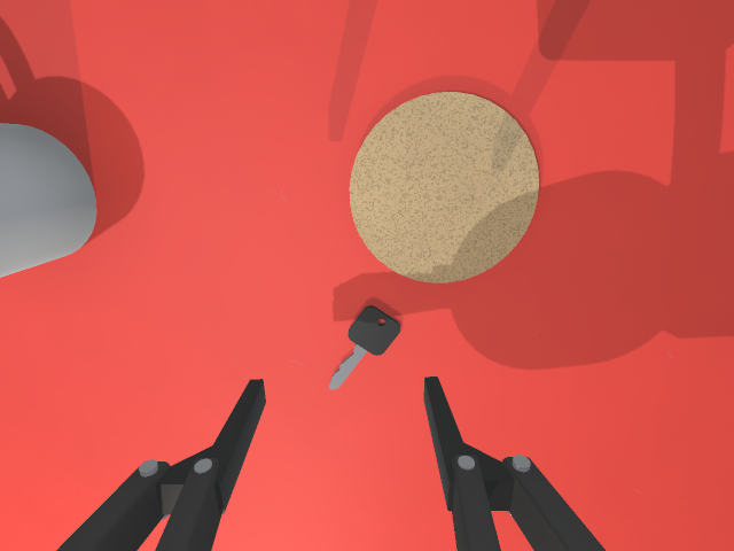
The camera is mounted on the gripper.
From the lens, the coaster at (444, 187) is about 17.8 cm away.
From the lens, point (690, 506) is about 23.0 cm away.
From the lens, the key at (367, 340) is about 20.4 cm away.
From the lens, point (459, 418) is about 22.0 cm away.
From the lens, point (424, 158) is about 17.4 cm away.
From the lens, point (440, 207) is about 18.0 cm away.
